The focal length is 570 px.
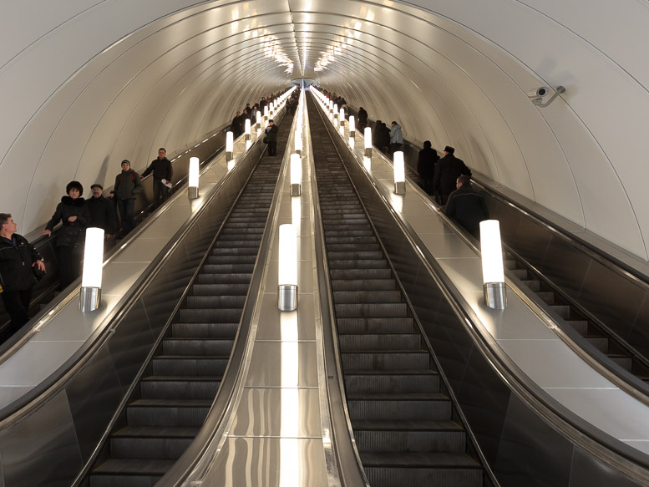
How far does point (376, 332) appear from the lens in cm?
705

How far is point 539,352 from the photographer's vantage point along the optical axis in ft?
15.5

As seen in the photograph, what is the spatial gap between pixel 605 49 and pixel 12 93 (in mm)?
8203

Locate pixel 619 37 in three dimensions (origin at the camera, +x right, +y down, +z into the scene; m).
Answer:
(3.51, -2.47, 7.20)

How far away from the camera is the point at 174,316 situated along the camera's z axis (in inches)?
290

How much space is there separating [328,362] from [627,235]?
6250 mm

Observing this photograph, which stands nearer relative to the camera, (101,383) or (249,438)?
(249,438)

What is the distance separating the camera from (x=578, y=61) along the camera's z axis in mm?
8409

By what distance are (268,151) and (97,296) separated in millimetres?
16353

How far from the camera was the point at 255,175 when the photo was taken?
17272 millimetres

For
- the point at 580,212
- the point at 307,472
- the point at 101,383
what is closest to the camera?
the point at 307,472

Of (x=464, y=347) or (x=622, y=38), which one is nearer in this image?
(x=464, y=347)

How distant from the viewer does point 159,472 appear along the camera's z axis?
4241 mm

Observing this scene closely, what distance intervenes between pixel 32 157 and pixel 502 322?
8.46m

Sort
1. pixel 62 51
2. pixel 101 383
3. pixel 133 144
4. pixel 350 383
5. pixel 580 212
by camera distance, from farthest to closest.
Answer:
1. pixel 133 144
2. pixel 580 212
3. pixel 62 51
4. pixel 350 383
5. pixel 101 383

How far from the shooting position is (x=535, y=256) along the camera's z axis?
9516mm

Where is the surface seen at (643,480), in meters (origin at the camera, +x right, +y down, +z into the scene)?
(1.47, 1.10, 2.75)

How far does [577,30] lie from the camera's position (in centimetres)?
784

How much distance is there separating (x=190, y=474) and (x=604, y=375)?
10.1ft

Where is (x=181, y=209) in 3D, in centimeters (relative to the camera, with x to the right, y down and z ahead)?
(-253, -60, 997)

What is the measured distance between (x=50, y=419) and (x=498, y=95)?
35.7ft

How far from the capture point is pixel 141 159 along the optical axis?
54.6 ft

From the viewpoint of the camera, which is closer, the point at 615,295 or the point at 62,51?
the point at 615,295
